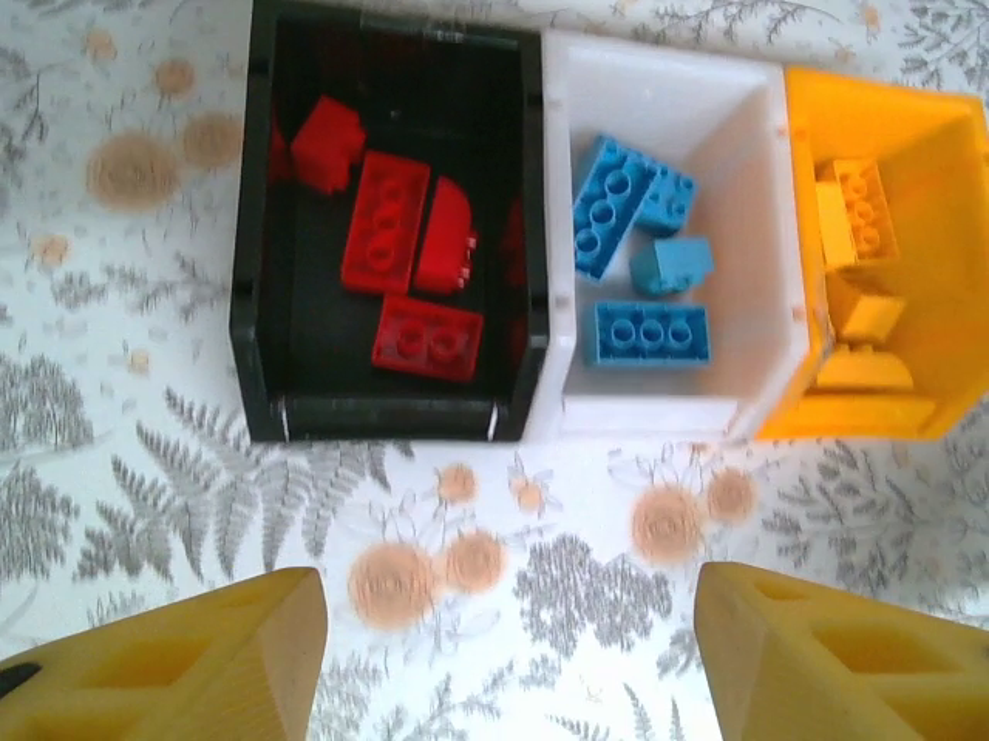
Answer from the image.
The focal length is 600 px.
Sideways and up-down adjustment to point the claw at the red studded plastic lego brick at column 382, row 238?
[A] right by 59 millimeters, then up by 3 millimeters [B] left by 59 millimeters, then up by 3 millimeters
B

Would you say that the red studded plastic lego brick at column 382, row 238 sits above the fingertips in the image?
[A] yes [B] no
A

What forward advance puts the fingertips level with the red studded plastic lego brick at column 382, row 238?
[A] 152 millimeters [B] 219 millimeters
B

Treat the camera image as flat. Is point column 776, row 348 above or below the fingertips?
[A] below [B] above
B

